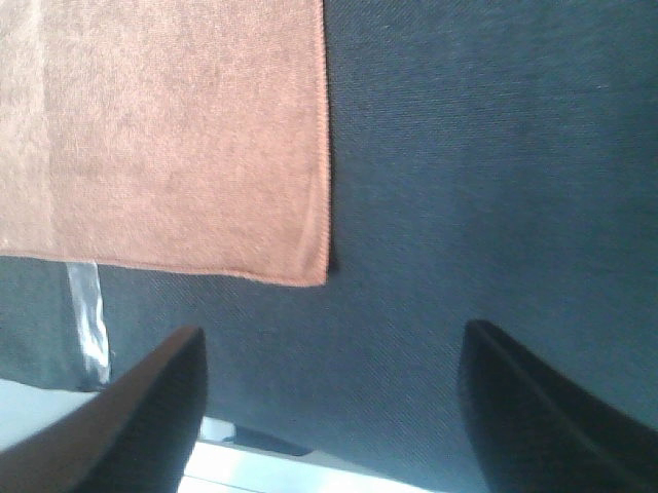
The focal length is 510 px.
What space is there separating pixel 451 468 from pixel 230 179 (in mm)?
193

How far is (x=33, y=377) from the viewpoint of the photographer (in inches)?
13.95

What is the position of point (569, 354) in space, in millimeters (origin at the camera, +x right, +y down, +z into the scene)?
(112, 59, 242)

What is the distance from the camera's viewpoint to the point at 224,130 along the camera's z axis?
28.5cm

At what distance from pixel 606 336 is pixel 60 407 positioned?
1.105 feet

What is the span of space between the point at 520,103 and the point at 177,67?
0.601 feet

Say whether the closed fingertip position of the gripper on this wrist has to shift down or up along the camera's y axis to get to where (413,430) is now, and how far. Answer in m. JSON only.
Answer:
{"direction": "down", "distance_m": 0.075}

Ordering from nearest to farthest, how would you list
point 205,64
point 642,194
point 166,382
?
point 166,382, point 642,194, point 205,64

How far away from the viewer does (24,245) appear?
340mm

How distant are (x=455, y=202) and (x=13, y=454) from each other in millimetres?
213

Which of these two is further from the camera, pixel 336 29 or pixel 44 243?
pixel 44 243

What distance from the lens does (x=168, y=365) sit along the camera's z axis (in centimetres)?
9.6

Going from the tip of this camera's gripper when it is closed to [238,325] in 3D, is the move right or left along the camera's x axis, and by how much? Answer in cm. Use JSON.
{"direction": "left", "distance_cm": 5.3}

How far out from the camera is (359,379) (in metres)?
0.278

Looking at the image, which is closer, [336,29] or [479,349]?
[479,349]

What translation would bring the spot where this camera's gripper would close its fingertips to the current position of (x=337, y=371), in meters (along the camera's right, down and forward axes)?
(0.004, 0.047, 0.161)

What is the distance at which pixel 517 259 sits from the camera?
0.802 ft

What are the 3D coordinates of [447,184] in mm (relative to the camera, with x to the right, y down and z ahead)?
(58, -22, 251)

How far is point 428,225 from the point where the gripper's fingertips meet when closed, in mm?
148

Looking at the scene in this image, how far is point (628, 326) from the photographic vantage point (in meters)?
0.233

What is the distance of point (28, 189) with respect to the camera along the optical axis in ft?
1.092

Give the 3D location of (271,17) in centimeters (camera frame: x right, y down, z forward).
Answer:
(-3.0, -11.0, 26.9)

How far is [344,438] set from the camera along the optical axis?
285 mm

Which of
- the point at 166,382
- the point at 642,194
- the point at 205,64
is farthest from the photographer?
the point at 205,64

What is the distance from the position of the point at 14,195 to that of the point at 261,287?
0.181 meters

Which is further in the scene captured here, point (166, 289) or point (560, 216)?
point (166, 289)

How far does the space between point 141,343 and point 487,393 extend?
0.266 m
